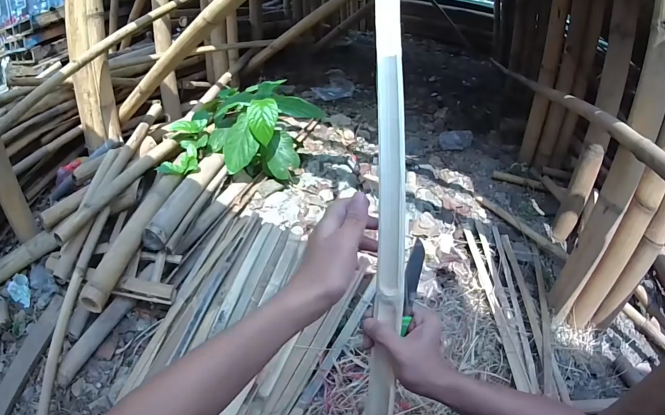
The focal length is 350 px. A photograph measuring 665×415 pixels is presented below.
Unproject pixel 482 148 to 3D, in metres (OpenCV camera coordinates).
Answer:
(0.761, -0.299, 1.660)

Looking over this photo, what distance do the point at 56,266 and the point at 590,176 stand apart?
175.3 cm

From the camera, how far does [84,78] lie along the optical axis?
1045 mm

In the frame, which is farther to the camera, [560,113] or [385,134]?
[560,113]

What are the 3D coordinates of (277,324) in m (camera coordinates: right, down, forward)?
(-0.046, 0.098, 0.283)

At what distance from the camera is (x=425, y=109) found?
2.039 meters

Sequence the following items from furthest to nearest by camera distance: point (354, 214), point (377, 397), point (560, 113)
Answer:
point (560, 113)
point (377, 397)
point (354, 214)

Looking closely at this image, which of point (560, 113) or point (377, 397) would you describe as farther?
point (560, 113)

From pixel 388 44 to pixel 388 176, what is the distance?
0.523 feet

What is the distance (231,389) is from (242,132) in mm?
1002

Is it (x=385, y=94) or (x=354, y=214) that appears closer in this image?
(x=354, y=214)

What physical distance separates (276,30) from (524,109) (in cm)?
171.2

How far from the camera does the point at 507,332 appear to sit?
2.578ft

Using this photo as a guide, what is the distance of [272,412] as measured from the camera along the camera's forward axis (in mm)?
666

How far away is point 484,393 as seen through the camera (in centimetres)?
32.3

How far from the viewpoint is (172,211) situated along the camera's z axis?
94.4cm

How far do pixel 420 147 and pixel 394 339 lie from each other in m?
1.393

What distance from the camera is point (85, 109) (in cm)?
112.4

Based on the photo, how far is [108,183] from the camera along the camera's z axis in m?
0.970

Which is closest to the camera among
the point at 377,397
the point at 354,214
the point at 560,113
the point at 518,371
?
the point at 354,214

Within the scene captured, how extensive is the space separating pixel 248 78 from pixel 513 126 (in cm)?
151.9

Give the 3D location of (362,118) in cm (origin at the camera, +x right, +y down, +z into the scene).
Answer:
(15.8, -47.1, 183.0)

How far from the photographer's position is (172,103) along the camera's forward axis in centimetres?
159.7
